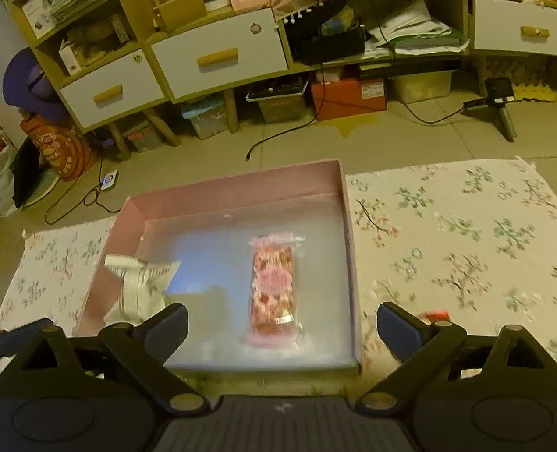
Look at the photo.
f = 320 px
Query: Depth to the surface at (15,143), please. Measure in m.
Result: Its depth is about 1.194 meters.
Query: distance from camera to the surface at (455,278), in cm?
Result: It's roughly 24.9 centimeters from the lens.
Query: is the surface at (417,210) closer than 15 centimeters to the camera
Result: Nope
